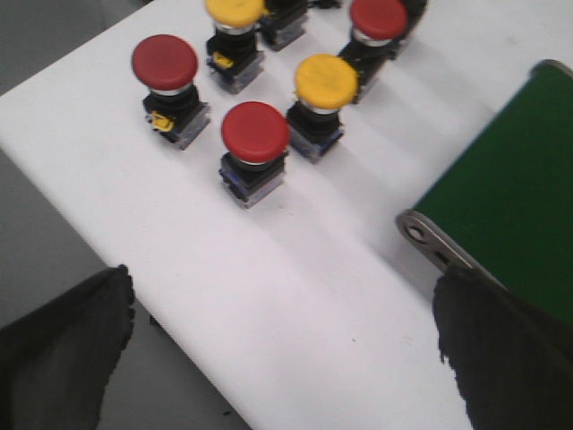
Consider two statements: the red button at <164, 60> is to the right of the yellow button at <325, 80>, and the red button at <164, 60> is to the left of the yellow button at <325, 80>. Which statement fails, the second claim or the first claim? The first claim
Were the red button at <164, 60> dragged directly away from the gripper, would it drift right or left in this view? Left
